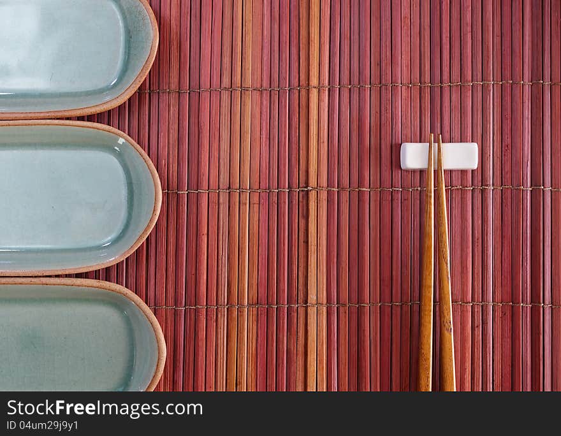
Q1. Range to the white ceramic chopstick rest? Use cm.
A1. The range from the camera to the white ceramic chopstick rest is 59 cm.

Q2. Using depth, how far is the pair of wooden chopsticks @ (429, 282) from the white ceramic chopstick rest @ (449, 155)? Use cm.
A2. Straight-line distance, the pair of wooden chopsticks @ (429, 282) to the white ceramic chopstick rest @ (449, 155): 10 cm.

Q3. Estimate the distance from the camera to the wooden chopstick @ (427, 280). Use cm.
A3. Relative to the camera, the wooden chopstick @ (427, 280) sits at a depth of 58 cm.

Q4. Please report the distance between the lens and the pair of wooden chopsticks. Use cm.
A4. Relative to the camera, the pair of wooden chopsticks sits at a depth of 57 cm.

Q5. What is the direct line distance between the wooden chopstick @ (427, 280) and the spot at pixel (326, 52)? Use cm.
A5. distance from the wooden chopstick @ (427, 280) to the spot at pixel (326, 52) is roughly 19 cm

